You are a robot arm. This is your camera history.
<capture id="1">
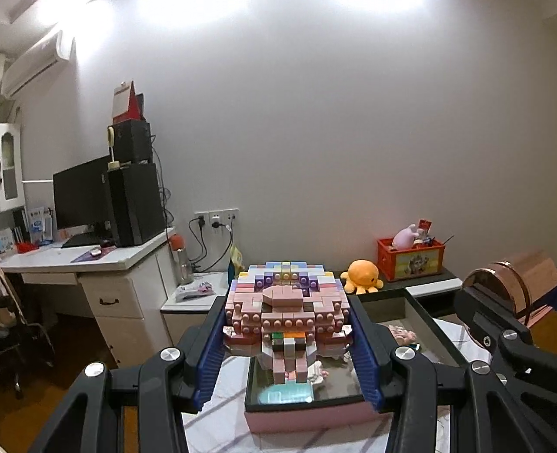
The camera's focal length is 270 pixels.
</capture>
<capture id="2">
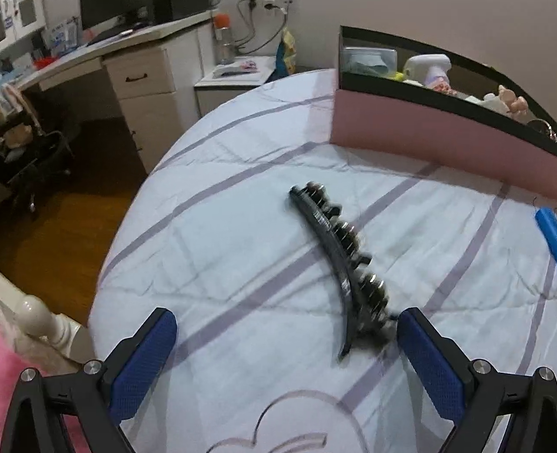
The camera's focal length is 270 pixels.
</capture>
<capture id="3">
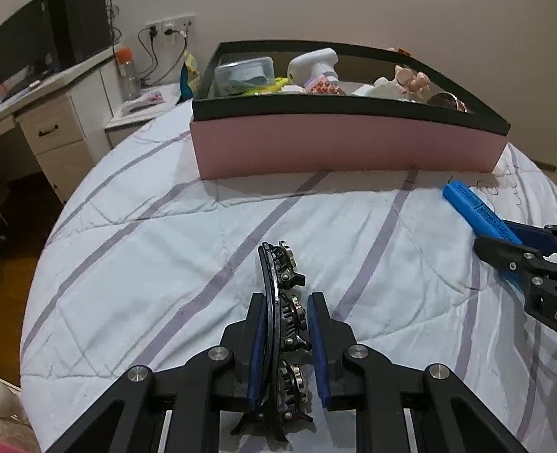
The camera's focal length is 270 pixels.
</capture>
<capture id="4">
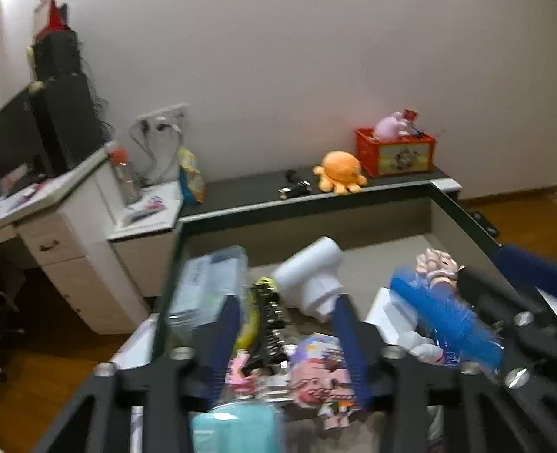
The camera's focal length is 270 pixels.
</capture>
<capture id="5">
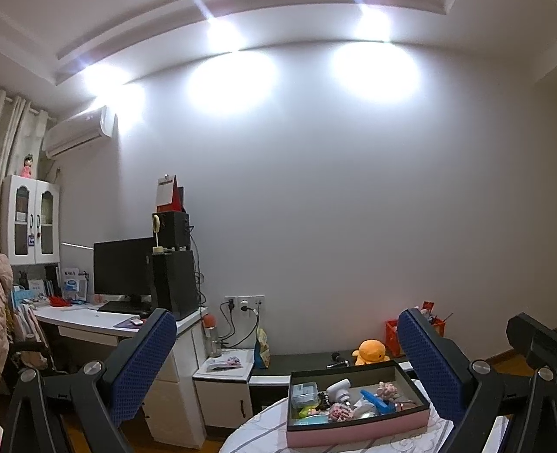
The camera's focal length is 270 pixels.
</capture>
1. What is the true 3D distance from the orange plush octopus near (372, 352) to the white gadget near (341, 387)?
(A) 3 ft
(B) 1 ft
(A)
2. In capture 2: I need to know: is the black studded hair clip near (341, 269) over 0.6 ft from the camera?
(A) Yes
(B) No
(B)
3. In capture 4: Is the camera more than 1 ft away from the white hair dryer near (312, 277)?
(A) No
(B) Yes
(A)
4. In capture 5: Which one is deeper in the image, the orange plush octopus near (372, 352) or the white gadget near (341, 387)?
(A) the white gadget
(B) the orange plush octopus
(B)
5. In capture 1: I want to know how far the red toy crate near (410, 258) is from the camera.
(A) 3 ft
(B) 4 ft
(B)
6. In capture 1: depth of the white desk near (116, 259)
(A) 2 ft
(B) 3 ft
(B)
